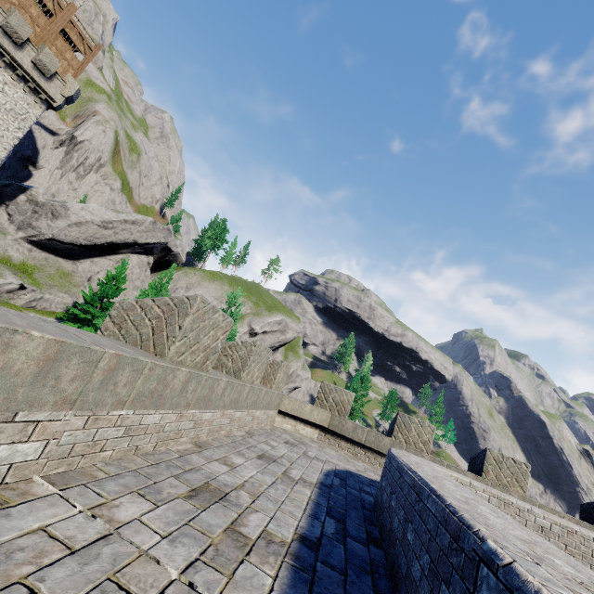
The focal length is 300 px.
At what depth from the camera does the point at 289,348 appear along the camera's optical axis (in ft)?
209

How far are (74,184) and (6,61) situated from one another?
29.9 metres

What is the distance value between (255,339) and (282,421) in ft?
120

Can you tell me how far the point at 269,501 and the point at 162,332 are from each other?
2.55 metres

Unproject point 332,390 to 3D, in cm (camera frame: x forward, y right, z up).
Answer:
(1156, 139, -363)

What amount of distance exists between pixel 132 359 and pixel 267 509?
229 cm

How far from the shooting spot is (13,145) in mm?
25875

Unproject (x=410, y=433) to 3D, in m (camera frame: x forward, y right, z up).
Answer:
(10.63, 4.07, -4.90)

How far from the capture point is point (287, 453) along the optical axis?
22.2 feet

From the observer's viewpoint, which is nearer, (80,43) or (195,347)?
(195,347)

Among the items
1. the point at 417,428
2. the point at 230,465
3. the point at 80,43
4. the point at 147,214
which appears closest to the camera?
the point at 230,465

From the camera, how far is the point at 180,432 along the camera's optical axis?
4.23 meters

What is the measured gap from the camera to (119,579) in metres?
1.71

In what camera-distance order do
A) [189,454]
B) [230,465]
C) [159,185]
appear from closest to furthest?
1. [189,454]
2. [230,465]
3. [159,185]

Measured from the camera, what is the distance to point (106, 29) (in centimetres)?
7581

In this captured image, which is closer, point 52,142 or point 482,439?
point 52,142

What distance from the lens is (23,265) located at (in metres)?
31.1

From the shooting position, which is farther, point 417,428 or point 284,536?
point 417,428

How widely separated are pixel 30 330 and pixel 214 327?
9.23 ft

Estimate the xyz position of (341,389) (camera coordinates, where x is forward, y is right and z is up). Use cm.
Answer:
(1152, 171, -358)

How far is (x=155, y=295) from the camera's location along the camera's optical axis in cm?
1573

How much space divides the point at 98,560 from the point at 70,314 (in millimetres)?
36449

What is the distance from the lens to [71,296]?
109ft
